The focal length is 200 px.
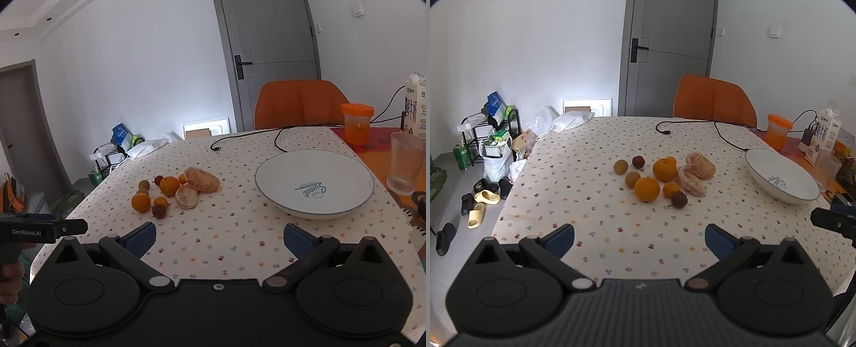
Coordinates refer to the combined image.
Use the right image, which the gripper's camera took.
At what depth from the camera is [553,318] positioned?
4.1 cm

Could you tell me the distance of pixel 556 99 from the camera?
163.4 cm

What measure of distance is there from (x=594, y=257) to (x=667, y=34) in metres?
1.887

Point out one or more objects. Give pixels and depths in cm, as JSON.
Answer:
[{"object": "table", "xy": [590, 214], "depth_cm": 27.2}, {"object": "fruits", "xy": [664, 170], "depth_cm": 33.8}]

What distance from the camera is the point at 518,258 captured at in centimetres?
7.9

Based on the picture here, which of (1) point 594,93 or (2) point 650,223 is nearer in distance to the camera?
(2) point 650,223

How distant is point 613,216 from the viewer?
0.896 ft

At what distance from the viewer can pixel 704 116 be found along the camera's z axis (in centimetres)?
89.4

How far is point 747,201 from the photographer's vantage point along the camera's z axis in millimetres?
324

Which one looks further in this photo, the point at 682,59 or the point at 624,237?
the point at 682,59

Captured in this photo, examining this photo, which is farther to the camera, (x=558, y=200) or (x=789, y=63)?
(x=789, y=63)

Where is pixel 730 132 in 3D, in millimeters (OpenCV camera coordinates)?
(313, -161, 632)

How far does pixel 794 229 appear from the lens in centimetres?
26.6

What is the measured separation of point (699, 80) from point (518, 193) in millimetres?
907

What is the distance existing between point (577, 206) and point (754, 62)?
59.94 inches

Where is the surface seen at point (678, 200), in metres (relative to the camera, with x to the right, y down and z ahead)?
(0.054, 0.032, 0.291)

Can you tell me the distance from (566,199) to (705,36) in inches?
78.81

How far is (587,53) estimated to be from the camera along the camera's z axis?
144.9 centimetres
